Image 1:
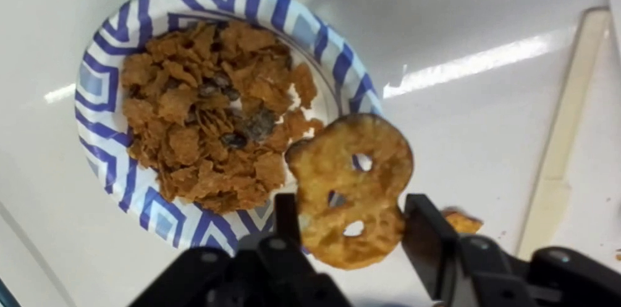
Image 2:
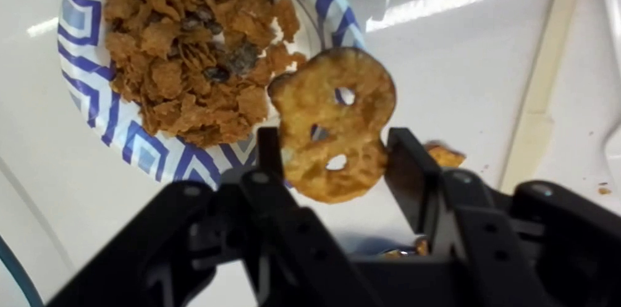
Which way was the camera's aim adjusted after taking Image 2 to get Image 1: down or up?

up

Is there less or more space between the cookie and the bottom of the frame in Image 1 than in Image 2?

less

